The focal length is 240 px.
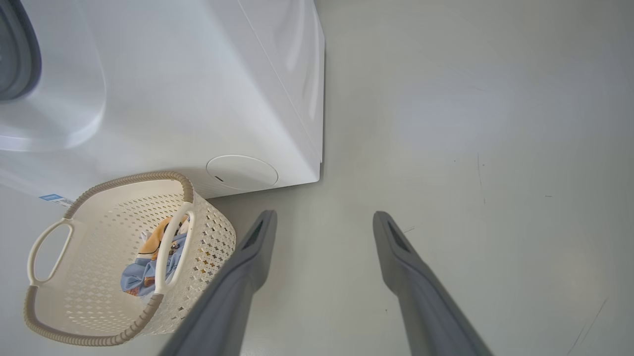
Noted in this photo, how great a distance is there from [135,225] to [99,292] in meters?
0.125

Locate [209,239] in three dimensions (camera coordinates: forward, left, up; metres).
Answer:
(0.337, 0.150, -0.086)

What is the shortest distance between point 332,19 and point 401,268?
2.459ft

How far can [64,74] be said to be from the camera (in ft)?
0.778

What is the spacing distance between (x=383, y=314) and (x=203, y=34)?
34.8 cm

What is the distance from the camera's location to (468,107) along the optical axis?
1.274 ft

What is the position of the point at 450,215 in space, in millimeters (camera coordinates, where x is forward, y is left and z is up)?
(324, -178, -50)

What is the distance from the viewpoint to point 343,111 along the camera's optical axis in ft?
1.573

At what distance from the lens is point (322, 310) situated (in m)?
0.323

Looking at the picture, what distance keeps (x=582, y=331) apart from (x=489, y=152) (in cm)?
22.6

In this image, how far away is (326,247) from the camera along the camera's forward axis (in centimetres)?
36.1

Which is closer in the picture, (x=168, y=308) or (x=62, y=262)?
(x=168, y=308)

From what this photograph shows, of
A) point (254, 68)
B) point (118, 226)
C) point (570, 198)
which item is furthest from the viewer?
point (118, 226)

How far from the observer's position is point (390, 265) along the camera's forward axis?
8.4cm

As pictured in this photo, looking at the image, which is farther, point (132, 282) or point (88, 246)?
point (88, 246)

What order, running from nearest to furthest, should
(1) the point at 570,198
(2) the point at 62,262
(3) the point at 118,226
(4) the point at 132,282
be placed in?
1. (1) the point at 570,198
2. (4) the point at 132,282
3. (2) the point at 62,262
4. (3) the point at 118,226

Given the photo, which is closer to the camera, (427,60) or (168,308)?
(168,308)

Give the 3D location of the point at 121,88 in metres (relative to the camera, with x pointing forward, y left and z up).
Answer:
(0.233, 0.194, 0.089)

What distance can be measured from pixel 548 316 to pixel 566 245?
0.082 metres

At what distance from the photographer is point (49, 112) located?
287 mm

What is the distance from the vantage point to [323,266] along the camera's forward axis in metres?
0.350

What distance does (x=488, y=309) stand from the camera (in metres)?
0.265

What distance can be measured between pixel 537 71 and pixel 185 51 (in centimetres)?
50.0
